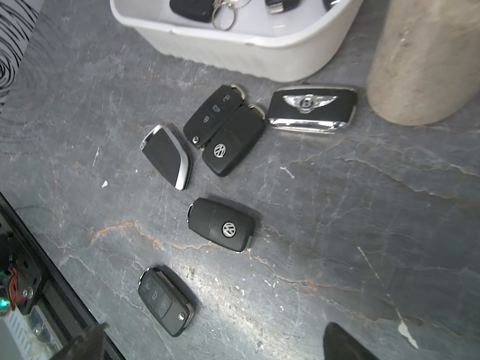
[request] Looking at the image, is the black flip key at x=161, y=147 situated on the gripper's left or right?
[reply] left
[request] Tell me how far the end effector's fingertips are from the black car key at x=222, y=224. Report lengths in inches. No need to be exact.
[reply] 4 inches
[request] How far forward must the end effector still travel before its fingertips draw even with the black flip key at x=161, y=147, in inches? No need to be exact.
[reply] 7 inches
